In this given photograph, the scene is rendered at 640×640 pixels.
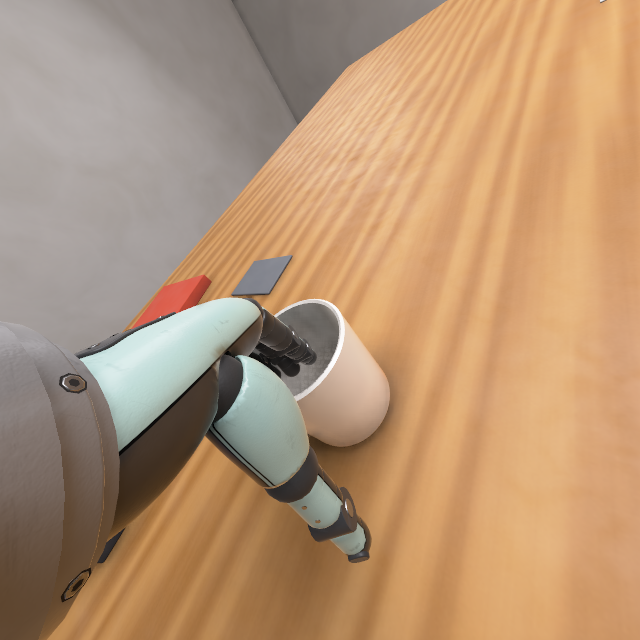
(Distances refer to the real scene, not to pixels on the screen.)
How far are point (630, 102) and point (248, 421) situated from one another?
49.6cm

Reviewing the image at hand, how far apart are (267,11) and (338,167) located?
2640mm

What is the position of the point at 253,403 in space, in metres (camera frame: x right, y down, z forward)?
(-0.021, 0.026, 0.085)

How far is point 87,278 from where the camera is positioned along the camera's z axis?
5.203 feet

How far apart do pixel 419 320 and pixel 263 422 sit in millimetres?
219

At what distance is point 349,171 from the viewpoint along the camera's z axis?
23.21 inches

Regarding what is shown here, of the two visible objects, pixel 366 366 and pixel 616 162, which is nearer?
pixel 366 366

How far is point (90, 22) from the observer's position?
61.22 inches

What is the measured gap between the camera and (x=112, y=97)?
164.4 centimetres

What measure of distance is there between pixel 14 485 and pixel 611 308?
0.955ft

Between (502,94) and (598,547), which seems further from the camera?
(502,94)

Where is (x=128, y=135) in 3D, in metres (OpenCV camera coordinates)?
(-1.198, -1.154, 1.712)

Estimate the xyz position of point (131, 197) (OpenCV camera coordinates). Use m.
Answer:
(-1.196, -0.777, 1.737)

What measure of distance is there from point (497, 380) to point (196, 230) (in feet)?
7.408

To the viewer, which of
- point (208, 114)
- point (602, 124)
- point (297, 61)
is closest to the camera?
point (602, 124)

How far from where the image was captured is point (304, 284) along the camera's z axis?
41.5 centimetres

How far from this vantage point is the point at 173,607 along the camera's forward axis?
0.741 ft

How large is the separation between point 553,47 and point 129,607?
929 mm

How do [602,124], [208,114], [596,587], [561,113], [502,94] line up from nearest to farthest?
[596,587], [602,124], [561,113], [502,94], [208,114]

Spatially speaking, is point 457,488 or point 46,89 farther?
point 46,89

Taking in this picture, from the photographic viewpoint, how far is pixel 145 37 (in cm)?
176.3

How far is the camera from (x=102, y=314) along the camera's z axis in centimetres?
164.5

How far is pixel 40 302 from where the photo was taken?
144.3 centimetres
